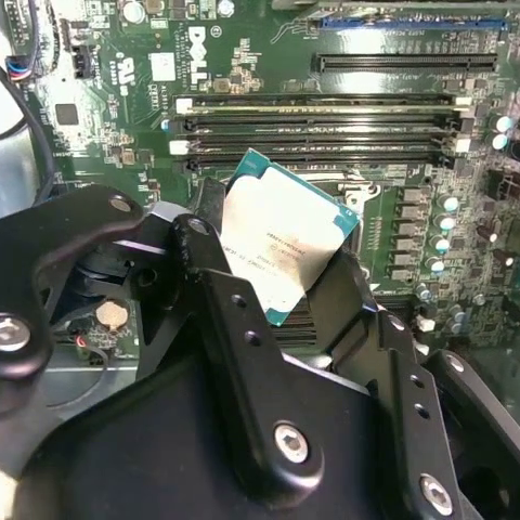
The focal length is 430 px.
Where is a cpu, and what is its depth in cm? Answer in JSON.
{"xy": [285, 244], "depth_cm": 14.6}
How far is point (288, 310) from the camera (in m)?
0.158
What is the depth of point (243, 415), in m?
0.063
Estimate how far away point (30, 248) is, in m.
0.078
